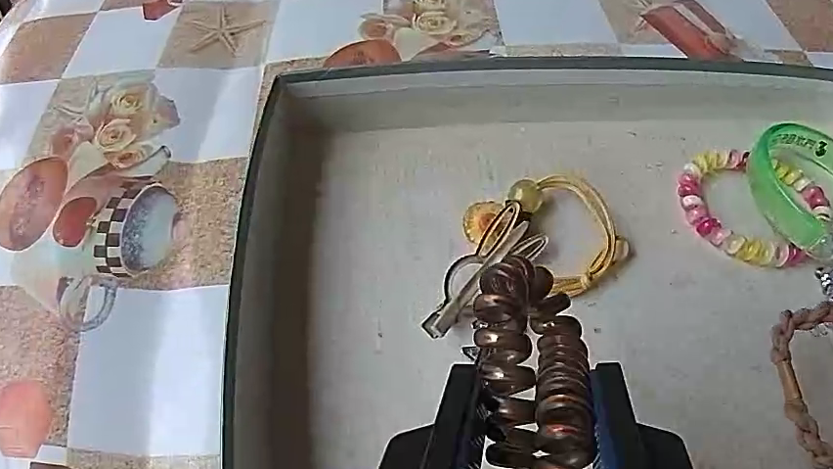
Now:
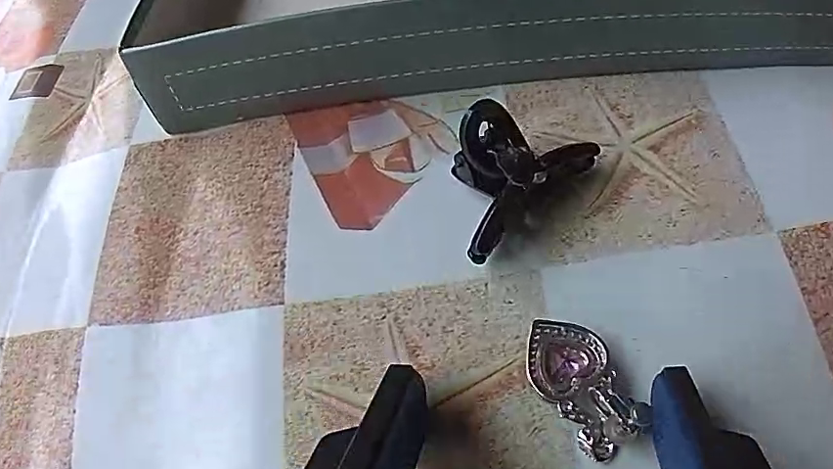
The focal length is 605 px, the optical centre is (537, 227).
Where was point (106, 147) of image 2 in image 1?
out of view
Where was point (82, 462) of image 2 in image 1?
out of view
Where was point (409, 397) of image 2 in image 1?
on the gripper
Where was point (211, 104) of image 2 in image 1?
out of view
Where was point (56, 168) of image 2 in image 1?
out of view
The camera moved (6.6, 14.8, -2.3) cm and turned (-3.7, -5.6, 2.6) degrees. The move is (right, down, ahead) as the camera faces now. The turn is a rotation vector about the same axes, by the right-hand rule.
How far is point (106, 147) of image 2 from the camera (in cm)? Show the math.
Same point in image 1: out of view, so can't triangulate
Estimated depth ≈ 16.7 cm
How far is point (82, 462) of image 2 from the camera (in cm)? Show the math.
Same point in image 1: out of view, so can't triangulate
Estimated depth ≈ 11.1 cm
